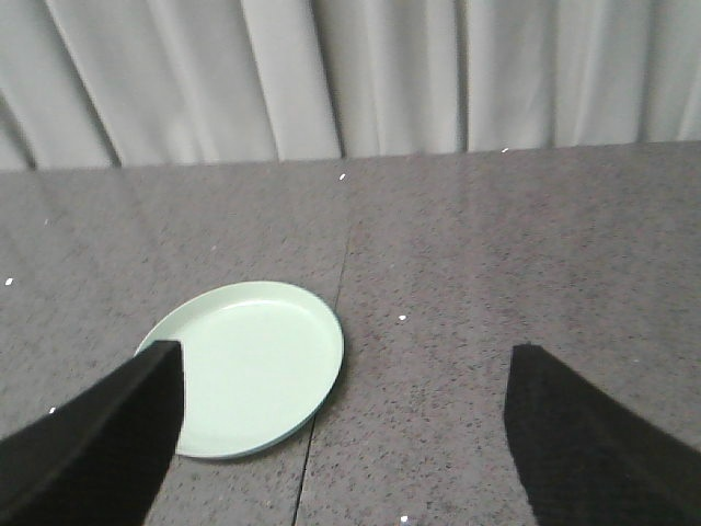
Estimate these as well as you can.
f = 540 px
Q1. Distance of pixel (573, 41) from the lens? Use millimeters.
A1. ~654 mm.

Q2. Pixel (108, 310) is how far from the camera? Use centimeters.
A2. ~56.9 cm.

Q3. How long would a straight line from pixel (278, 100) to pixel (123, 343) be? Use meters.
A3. ~0.367 m.

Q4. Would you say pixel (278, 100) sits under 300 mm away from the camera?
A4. No.

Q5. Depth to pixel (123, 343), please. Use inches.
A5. ~20.8 in.

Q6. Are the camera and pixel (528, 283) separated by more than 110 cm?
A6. No.

